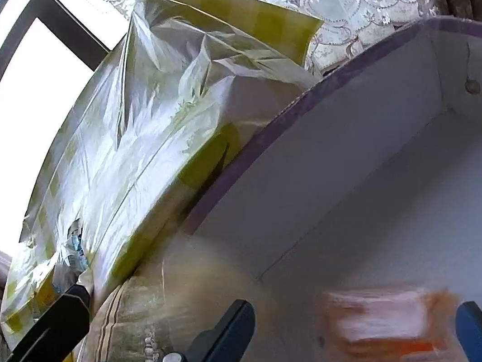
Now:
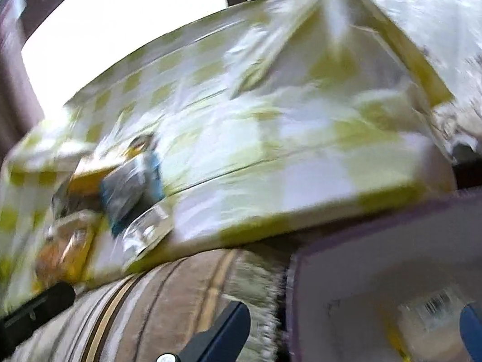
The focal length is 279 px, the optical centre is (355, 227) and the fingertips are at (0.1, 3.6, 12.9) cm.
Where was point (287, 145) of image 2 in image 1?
[143, 163]
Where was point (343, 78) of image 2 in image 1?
[167, 75]
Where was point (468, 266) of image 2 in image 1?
[378, 171]
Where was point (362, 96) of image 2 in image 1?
[182, 79]
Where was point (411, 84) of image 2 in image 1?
[209, 41]
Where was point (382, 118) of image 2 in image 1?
[196, 88]
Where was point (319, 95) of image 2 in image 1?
[160, 102]
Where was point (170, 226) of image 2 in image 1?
[92, 288]
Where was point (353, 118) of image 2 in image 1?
[182, 104]
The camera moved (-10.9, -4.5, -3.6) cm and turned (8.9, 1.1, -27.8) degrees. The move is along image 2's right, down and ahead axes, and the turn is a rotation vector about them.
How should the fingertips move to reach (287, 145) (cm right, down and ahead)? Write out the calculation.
In image 1: (143, 163)
Lens distortion: too large to triangulate
Depth by eye ≈ 27.0 cm
Right of the camera ≈ -6.9 cm
Down from the camera ≈ -8.4 cm
Offset = (right, down, depth) - fingertips = (-6.9, -8.4, 27.0) - (0.1, 3.6, 12.9) = (-7.0, -12.0, 14.1) cm
Between the fingers? no
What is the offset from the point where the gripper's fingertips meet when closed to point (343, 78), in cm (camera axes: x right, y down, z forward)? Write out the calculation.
In image 1: (167, 75)
Lens distortion: too large to triangulate
Depth by eye ≈ 29.5 cm
Right of the camera ≈ -1.4 cm
Down from the camera ≈ -17.6 cm
Offset = (right, down, depth) - fingertips = (-1.4, -17.6, 29.5) - (0.1, 3.6, 12.9) = (-1.5, -21.2, 16.6) cm
Between the fingers? no
